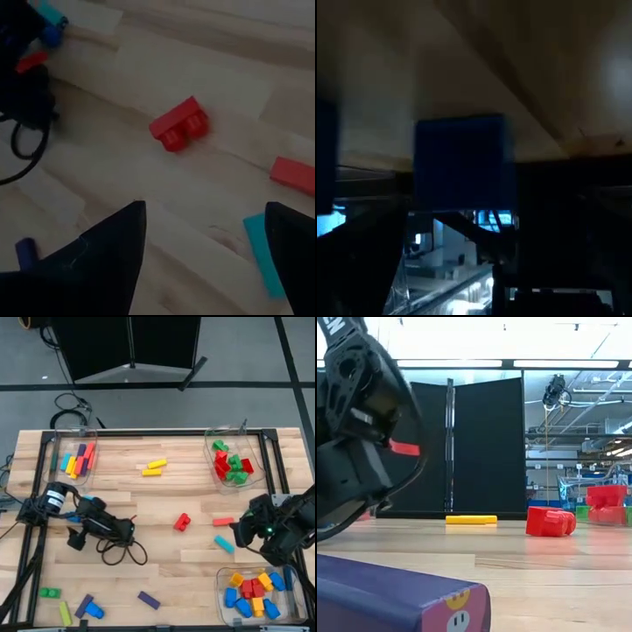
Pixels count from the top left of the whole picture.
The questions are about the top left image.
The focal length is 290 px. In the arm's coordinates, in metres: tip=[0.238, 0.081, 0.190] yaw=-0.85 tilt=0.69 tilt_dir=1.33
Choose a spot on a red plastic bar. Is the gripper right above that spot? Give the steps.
Red plastic bar: pixel (313, 180)
Going straight down, the gripper lands at: (280, 216)
Gap right in the picture: about 0.035 m
Gap up in the picture: about 0.033 m
Picture right, in the arm's axes = (cos(yaw), sin(yaw)) = (cos(-0.85), sin(-0.85)) = (0.660, -0.751)
Picture up, in the arm's axes = (-sin(yaw), cos(yaw)) = (0.751, 0.660)
Move = gap right * picture right + gap up * picture up = 0.035 * (0.660, -0.751) + 0.033 * (0.751, 0.660) = (0.048, -0.005) m
Target = tip + move = (0.238, 0.081) + (0.048, -0.005) = (0.286, 0.076) m
Length of the move = sqrt(0.048^2 + (-0.005)^2) = 0.048 m
Lined up (within 0.02 m)? 0.048 >= 0.02, so no
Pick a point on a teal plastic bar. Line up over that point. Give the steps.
Teal plastic bar: pixel (262, 255)
Going straight down, the gripper lands at: (280, 216)
Gap right in the picture: about -0.015 m
Gap up in the picture: about -0.037 m
Picture right, in the arm's axes = (cos(yaw), sin(yaw)) = (cos(-0.85), sin(-0.85)) = (0.660, -0.751)
Picture up, in the arm's axes = (-sin(yaw), cos(yaw)) = (0.751, 0.660)
Move = gap right * picture right + gap up * picture up = -0.015 * (0.660, -0.751) + (-0.037) * (0.751, 0.660) = (-0.038, -0.013) m
Target = tip + move = (0.238, 0.081) + (-0.038, -0.013) = (0.200, 0.068) m
Length of the move = sqrt((-0.038)^2 + (-0.013)^2) = 0.040 m
Lined up before moving (within 0.02 m)? 0.040 >= 0.02, so no
